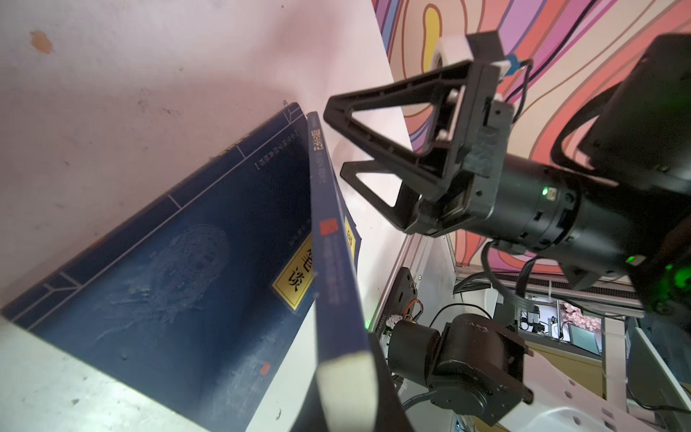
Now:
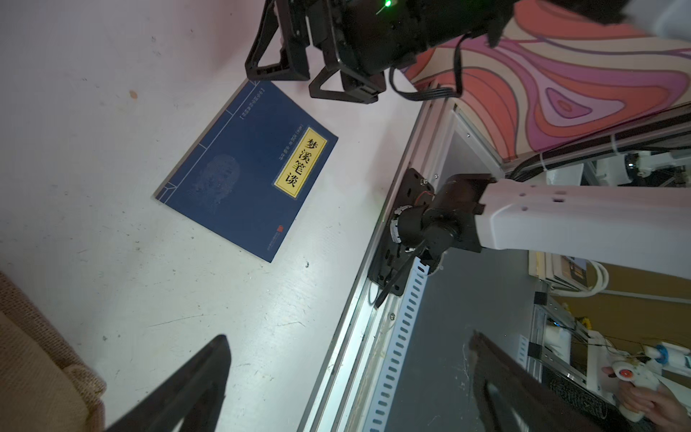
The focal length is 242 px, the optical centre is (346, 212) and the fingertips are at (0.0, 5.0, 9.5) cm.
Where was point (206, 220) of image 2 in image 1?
[124, 364]
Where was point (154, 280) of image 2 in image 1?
out of view
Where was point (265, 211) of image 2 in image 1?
[246, 334]
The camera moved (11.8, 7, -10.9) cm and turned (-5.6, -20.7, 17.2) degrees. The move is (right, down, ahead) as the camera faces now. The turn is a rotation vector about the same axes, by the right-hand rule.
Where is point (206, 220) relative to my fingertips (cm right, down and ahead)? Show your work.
Same point in image 1: (124, 364)
Lens distortion: small
With the camera's turn undone = (124, 364) rotated by (5.6, 20.7, -17.2) degrees = (291, 343)
Disparity in y = 343 - 220 = 123 px
Pixels from centre = 343 - 212 = 131 px
Depth = (focal length * move down - pixels from centre * move ahead) / disparity = (242 * 7 - 131 * (-10.9)) / 123 = (1694 - (-1427.9)) / 123 = 3121.9 / 123 = 25.4 cm
Right of the camera = (x - centre x) * depth / focal length = (206 - 346) * 25.4 / 242 = -14.7 cm
Down from the camera = (y - centre y) * depth / focal length = (220 - 212) * 25.4 / 242 = 0.8 cm
Offset = (right, down, depth) - fingertips = (-14.7, 0.8, 25.4) - (0.0, 5.0, 9.5) = (-14.7, -4.2, 15.9) cm
Would closing now pinch that exact spot? no
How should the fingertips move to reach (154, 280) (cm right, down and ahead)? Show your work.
Same point in image 1: out of view, so can't triangulate
Estimated depth ≈ 23.7 cm
Right of the camera ≈ -18.9 cm
Down from the camera ≈ 6.3 cm
Offset = (right, down, depth) - fingertips = (-18.9, 6.3, 23.7) - (0.0, 5.0, 9.5) = (-18.9, 1.3, 14.2) cm
Would closing now pinch that exact spot? no
